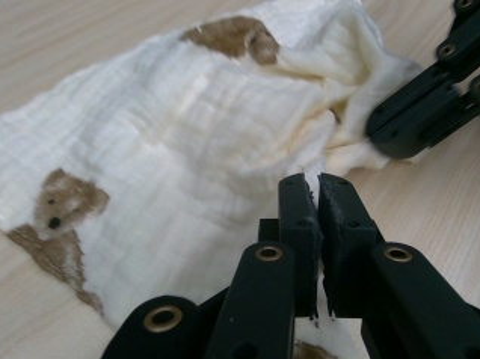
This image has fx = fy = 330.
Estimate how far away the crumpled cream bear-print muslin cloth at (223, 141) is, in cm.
15.1
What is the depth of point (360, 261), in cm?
7.8
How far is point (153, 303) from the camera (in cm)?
6.1
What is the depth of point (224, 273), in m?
0.140
